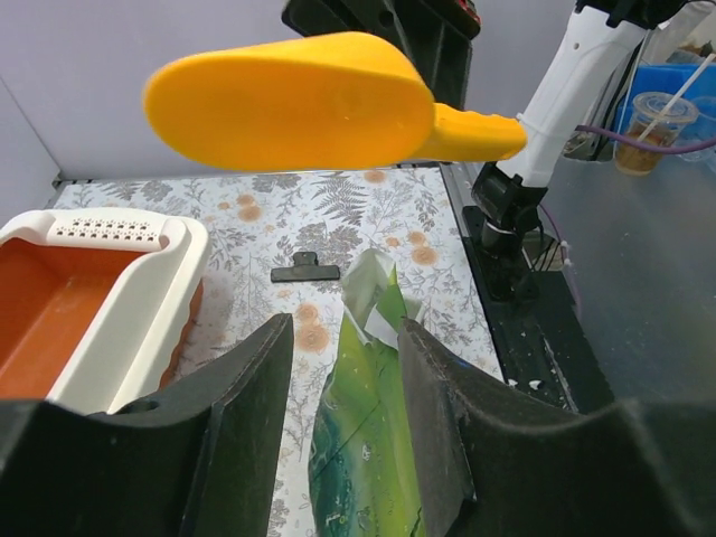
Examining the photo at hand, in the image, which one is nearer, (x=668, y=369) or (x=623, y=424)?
(x=623, y=424)

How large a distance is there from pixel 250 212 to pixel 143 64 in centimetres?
29.5

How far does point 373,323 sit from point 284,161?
0.148 meters

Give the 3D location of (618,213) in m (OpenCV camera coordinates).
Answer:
(0.454, -0.100, 0.733)

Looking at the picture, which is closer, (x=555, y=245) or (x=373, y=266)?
(x=373, y=266)

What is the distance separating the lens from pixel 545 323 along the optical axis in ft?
1.925

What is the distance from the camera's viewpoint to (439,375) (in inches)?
3.56

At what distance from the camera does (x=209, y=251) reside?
0.550 metres

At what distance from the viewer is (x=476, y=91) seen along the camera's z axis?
787mm

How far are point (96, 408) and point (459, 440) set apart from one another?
16.22 inches

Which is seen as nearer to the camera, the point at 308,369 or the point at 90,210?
the point at 308,369

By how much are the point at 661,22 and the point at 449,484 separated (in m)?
0.534

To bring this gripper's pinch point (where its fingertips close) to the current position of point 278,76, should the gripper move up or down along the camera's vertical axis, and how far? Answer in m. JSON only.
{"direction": "up", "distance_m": 0.081}

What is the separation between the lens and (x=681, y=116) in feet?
2.414

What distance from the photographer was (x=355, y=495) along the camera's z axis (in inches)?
12.25

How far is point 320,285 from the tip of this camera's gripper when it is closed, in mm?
493

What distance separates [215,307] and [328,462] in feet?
1.096

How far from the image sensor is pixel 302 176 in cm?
82.1

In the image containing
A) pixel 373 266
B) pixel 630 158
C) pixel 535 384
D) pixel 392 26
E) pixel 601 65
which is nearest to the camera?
pixel 392 26

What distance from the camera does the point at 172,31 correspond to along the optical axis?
2.241 ft

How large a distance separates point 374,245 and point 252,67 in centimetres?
56.5

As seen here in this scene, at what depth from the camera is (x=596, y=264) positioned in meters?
0.658

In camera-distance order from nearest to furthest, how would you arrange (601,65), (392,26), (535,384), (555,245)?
1. (392,26)
2. (601,65)
3. (535,384)
4. (555,245)

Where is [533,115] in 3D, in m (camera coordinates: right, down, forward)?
(0.219, -0.187, 0.519)

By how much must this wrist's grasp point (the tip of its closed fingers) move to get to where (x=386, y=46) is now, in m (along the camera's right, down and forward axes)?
(0.016, -0.105, 0.019)

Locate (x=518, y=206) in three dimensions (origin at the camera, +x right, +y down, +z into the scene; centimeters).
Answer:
(22.0, -8.6, 56.8)

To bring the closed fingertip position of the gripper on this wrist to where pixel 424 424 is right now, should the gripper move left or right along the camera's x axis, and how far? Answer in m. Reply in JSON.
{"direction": "right", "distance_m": 0.017}
